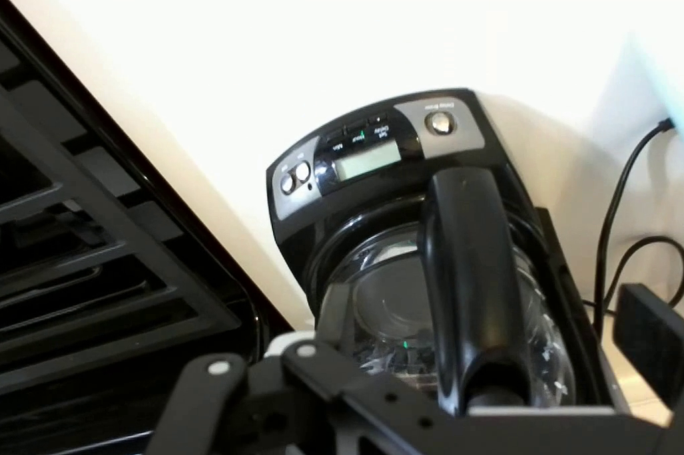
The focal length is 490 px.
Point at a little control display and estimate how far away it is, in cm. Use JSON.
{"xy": [353, 165], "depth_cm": 26.6}
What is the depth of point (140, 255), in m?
0.32
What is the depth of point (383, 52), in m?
0.27
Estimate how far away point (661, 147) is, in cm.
32.6
